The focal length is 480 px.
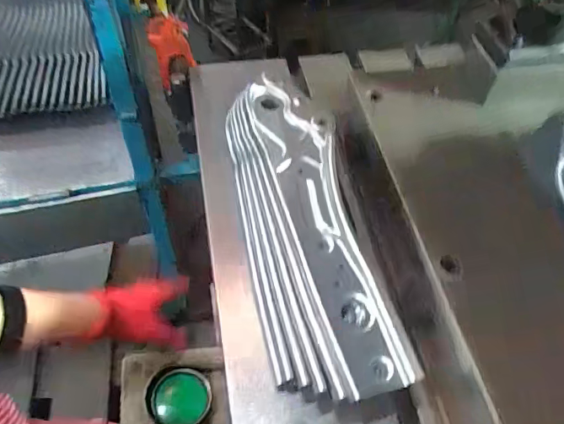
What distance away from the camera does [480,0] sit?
787 millimetres

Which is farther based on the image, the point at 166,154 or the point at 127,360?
the point at 166,154

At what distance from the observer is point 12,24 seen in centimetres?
127.5

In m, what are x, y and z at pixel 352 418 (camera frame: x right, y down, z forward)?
(0.073, 0.212, 0.493)

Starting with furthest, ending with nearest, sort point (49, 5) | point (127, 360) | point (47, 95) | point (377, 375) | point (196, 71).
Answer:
point (49, 5) > point (47, 95) > point (196, 71) > point (127, 360) > point (377, 375)

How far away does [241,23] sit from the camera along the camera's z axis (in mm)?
2398

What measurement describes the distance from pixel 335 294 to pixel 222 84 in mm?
462

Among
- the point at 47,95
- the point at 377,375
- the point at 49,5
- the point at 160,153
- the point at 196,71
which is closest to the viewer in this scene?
the point at 377,375

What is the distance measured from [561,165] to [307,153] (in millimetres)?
282

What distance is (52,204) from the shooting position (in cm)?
98.5

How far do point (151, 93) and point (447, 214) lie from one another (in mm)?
542

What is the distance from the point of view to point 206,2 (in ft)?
7.84

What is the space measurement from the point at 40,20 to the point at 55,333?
1059 millimetres

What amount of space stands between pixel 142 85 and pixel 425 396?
661mm

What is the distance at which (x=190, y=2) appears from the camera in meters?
2.40

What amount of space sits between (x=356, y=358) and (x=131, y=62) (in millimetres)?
619

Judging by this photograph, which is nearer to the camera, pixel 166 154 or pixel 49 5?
pixel 166 154

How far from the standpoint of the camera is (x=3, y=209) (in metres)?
0.94

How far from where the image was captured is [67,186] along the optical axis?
99.1 cm

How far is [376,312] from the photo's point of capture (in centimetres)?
48.7

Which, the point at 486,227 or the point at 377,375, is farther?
the point at 486,227

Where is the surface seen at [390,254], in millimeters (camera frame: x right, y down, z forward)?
(138, 54, 605)

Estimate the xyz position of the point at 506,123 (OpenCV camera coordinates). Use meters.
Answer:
(0.287, -0.113, 0.604)
